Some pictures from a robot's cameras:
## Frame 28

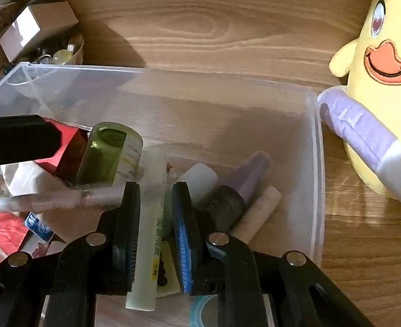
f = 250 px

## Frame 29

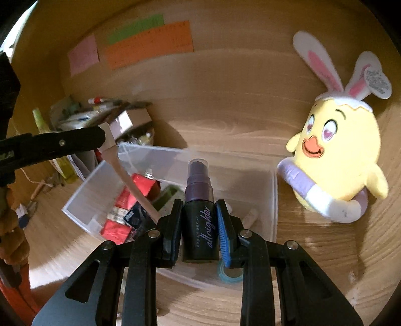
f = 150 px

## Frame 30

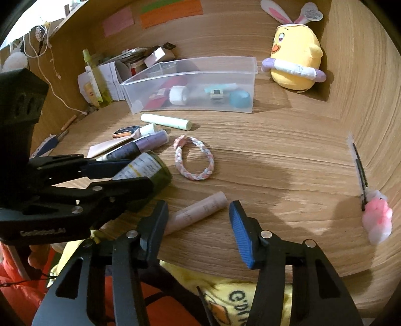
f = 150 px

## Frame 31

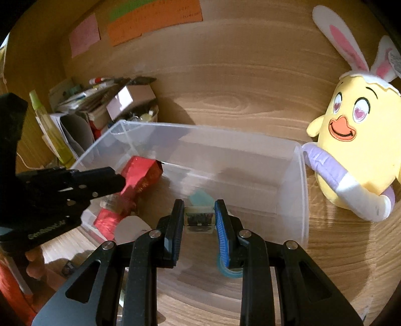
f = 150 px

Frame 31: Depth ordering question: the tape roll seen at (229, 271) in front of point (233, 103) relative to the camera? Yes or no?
yes
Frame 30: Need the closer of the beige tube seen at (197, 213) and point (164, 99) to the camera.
the beige tube seen at (197, 213)
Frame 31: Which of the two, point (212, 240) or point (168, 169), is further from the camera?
point (168, 169)
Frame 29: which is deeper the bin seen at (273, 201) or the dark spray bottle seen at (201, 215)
the bin
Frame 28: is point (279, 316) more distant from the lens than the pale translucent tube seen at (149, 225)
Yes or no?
no
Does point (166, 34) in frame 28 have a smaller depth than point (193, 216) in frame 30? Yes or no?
no
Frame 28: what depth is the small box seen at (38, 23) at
roughly 187 mm
